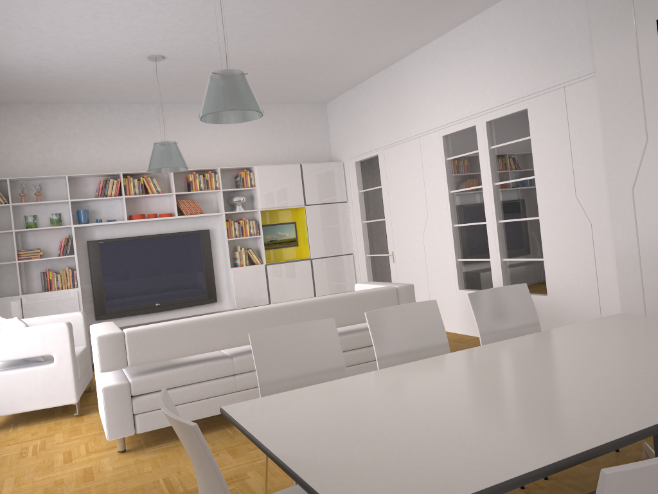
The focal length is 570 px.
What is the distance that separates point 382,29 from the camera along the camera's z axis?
20.3 feet

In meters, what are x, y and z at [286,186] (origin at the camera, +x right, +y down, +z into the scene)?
(-0.65, -0.73, 8.63)

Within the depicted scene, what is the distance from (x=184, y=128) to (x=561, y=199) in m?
5.44

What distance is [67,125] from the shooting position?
25.3 ft

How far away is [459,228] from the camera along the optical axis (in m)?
6.72

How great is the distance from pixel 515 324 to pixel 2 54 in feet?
17.9

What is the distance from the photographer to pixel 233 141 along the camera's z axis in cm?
871

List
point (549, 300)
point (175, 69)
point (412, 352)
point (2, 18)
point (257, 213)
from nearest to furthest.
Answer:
point (412, 352) < point (2, 18) < point (549, 300) < point (175, 69) < point (257, 213)

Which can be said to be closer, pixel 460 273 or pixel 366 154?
pixel 460 273

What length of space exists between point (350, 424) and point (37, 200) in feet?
21.9

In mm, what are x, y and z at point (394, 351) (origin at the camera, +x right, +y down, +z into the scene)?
(355, 634, 3102)

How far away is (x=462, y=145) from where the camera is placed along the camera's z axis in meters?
6.53

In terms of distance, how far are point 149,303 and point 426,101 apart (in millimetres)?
4605

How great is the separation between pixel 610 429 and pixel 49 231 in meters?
7.38

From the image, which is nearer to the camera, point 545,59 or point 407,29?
point 545,59

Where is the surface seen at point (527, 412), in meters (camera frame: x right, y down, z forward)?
(0.65, 0.58, 1.87)

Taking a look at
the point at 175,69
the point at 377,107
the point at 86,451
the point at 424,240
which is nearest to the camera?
the point at 86,451

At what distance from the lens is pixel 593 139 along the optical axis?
194 inches

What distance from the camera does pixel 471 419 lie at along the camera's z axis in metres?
1.86

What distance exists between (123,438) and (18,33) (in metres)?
3.76

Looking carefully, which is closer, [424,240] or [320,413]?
[320,413]

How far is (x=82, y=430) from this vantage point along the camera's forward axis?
15.1 ft

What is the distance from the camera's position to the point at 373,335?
3.06 m
